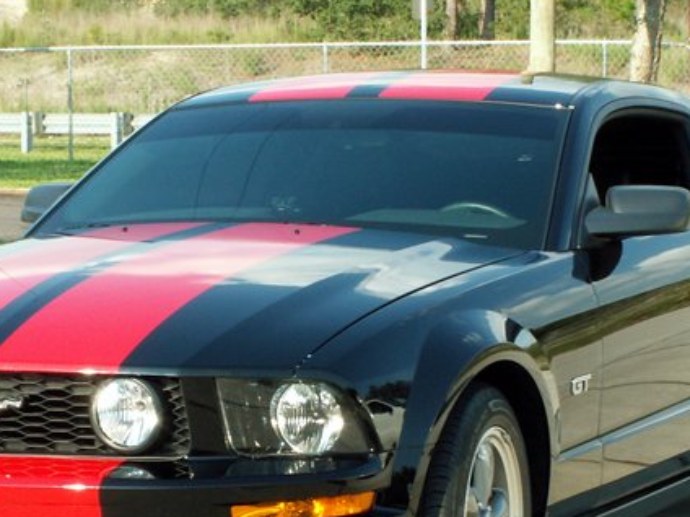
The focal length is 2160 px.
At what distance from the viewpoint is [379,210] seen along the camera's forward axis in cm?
619

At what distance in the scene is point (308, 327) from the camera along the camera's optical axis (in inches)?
199

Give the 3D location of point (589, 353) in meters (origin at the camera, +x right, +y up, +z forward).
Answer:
(0.67, -0.26, 5.93)

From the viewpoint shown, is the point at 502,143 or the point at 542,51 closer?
the point at 502,143

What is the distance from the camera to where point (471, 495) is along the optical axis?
17.7ft

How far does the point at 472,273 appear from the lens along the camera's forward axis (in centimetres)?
563

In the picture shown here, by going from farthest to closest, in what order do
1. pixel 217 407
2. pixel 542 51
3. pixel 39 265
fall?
pixel 542 51 > pixel 39 265 > pixel 217 407

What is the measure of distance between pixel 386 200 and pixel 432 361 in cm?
117

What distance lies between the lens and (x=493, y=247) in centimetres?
598

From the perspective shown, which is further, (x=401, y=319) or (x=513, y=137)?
(x=513, y=137)

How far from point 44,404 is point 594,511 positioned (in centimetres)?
182

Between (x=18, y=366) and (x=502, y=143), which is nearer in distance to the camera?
(x=18, y=366)

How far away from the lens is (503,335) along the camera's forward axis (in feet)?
17.8

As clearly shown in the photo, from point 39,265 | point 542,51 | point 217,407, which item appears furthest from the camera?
point 542,51

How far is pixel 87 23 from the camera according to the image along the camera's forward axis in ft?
157

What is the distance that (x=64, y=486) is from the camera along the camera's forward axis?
4852 mm

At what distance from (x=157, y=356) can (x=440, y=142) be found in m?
1.71

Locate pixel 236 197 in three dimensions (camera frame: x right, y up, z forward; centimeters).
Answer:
(-32, 18, 641)

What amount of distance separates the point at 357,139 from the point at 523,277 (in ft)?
3.00

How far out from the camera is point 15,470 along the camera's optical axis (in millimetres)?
4948

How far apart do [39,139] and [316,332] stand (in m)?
34.9

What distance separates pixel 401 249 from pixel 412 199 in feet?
1.44

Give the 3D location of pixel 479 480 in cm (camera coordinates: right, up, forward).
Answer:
(34, -56, 542)
